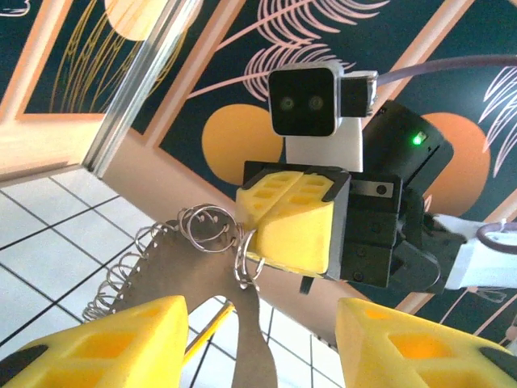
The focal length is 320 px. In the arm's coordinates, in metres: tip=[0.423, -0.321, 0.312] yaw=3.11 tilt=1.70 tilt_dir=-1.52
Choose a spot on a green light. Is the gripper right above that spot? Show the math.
Green light: at (417, 139)
Spot straight below the gripper: below the picture
Gap right in the picture ≈ 0.086 m
Gap up in the picture ≈ 0.170 m
Picture right, in the arm's axes = (cos(yaw), sin(yaw)) = (cos(3.11), sin(3.11)) = (-1.000, 0.032)
Picture up, in the arm's axes = (-sin(yaw), cos(yaw)) = (-0.032, -1.000)
Move = gap right × picture right + gap up × picture up = 0.086 × (-1.000, 0.032) + 0.170 × (-0.032, -1.000) = (-0.091, -0.167) m
New position = tip + move = (0.423, -0.321) + (-0.091, -0.167) = (0.332, -0.488) m
Length of the move = √((-0.091)² + (-0.167)²) = 0.190 m
Lined up (within 0.02 m)? 0.190 ≥ 0.02, so no
